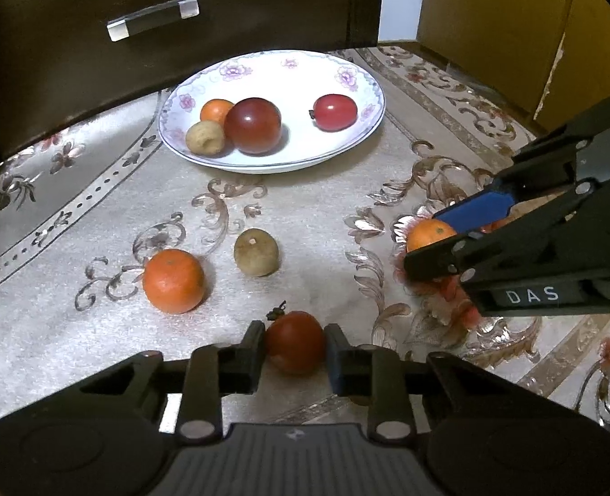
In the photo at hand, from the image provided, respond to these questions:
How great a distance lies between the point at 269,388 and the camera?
0.490 feet

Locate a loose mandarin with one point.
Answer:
[174, 281]

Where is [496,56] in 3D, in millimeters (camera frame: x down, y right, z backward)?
(-453, 458, -598)

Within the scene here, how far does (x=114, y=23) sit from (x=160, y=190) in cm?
17.5

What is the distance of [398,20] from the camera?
2.450 ft

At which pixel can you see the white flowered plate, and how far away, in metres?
(274, 168), 0.192 metres

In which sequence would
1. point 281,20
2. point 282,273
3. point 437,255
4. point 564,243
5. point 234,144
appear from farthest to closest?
point 281,20 > point 234,144 > point 282,273 > point 437,255 > point 564,243

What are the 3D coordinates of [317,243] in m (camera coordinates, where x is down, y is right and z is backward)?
(-0.003, 0.008, -0.199)

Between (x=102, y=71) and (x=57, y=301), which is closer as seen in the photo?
(x=57, y=301)

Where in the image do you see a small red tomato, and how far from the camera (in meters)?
(295, 336), 0.136 meters

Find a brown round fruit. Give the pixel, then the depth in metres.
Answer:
(257, 252), 0.173 metres

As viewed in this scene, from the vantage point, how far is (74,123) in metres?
0.281

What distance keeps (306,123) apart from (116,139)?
0.577 ft

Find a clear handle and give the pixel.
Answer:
[153, 18]

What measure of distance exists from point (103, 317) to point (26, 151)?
0.248 metres

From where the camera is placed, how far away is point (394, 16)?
73.0cm

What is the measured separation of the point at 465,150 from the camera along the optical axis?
9.78 inches

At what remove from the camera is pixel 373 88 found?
24.5cm

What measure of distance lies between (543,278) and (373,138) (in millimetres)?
201

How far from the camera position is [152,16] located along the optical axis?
22.8 cm

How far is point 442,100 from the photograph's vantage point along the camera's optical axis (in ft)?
0.963

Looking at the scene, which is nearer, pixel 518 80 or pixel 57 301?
pixel 57 301
